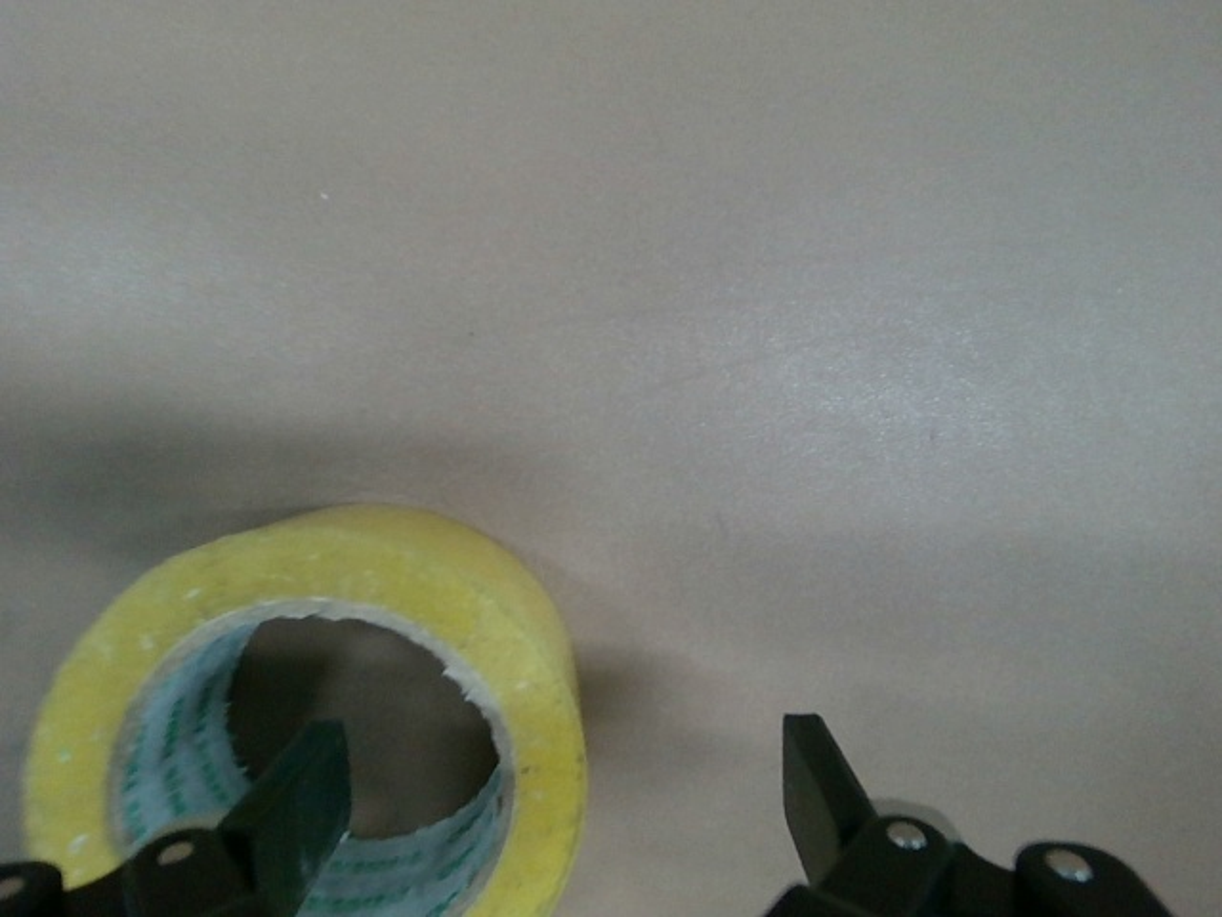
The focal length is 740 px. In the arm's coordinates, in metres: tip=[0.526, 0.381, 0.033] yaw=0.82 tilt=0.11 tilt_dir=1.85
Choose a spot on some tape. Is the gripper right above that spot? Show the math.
Tape: at (128, 763)
Going straight down, the gripper lands at: (567, 730)
Offset right in the image ≈ -0.089 m
Offset up in the image ≈ 0.000 m
Image right, in the arm's axes = (cos(yaw), sin(yaw)) = (cos(0.82), sin(0.82)) = (0.682, 0.731)
Image up, in the arm's axes = (-sin(yaw), cos(yaw)) = (-0.731, 0.682)
Move = offset right × image right + offset up × image up = -0.089 × (0.682, 0.731) + 0.000 × (-0.731, 0.682) = (-0.061, -0.065) m
Target = tip + move = (0.526, 0.381) + (-0.061, -0.065) = (0.465, 0.316) m
Length of the move = √((-0.061)² + (-0.065)²) = 0.089 m
Lined up (within 0.02 m)? 0.089 ≥ 0.02, so no
